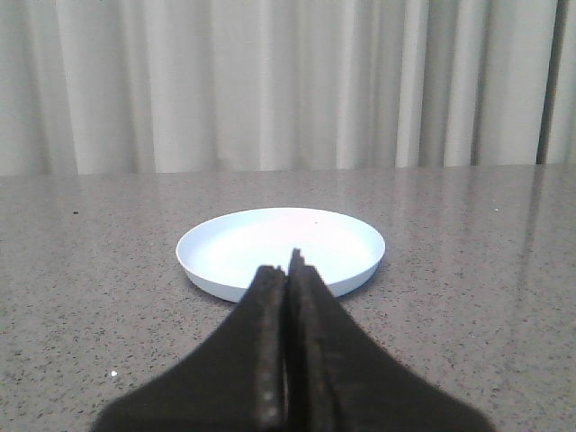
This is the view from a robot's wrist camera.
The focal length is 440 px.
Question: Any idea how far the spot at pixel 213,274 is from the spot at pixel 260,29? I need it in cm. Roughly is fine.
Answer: roughly 46 cm

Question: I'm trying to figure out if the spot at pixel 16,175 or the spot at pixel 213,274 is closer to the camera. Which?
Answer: The spot at pixel 213,274, it seems.

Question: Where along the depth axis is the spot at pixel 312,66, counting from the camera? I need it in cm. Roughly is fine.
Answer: Estimated at 72 cm.

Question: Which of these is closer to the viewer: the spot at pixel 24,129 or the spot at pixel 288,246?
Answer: The closer one is the spot at pixel 288,246.

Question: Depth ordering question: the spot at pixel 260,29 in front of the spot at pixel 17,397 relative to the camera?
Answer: no

